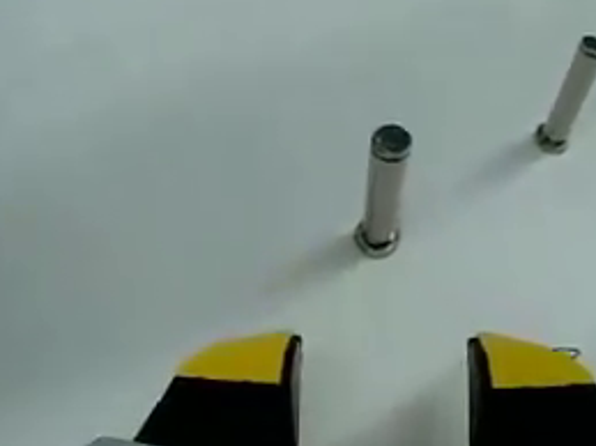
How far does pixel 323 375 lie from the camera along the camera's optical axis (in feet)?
0.518

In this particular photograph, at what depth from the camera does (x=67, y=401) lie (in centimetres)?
15.6

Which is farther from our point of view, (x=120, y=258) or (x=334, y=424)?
(x=120, y=258)

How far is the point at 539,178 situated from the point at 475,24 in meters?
0.110

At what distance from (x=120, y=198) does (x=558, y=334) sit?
0.589 feet

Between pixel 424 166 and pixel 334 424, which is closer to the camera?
pixel 334 424

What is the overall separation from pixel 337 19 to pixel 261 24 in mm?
43

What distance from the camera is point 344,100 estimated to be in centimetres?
22.0

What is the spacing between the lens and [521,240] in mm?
176

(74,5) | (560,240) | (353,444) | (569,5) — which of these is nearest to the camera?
(353,444)

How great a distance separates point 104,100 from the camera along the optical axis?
0.760 feet

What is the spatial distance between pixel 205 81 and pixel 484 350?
0.186 meters

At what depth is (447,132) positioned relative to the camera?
206mm

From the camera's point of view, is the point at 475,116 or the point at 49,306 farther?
the point at 475,116

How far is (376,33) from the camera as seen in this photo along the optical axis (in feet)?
0.801

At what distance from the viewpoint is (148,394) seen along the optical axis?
0.518 feet

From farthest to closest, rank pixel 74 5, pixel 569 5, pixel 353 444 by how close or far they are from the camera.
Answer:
pixel 74 5 → pixel 569 5 → pixel 353 444

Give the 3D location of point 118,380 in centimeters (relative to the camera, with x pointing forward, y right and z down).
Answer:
(16.1, -6.5, 5.8)

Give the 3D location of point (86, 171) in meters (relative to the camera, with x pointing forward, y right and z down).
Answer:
(0.208, -0.098, -0.019)

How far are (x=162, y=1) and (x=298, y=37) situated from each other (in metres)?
0.099

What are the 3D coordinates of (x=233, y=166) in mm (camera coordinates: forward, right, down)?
(204, -27, -23)

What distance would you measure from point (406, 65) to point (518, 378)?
18.1cm

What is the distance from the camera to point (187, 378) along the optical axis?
0.317 feet
